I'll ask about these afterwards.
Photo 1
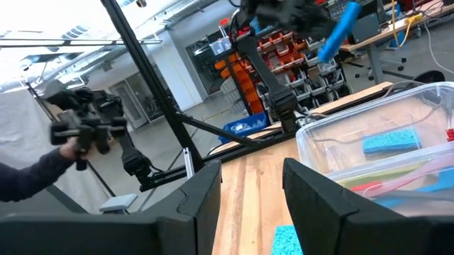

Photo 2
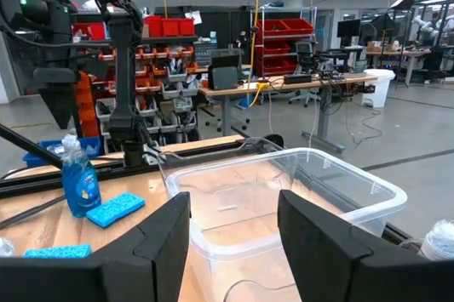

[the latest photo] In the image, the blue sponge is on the left.
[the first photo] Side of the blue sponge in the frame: right.
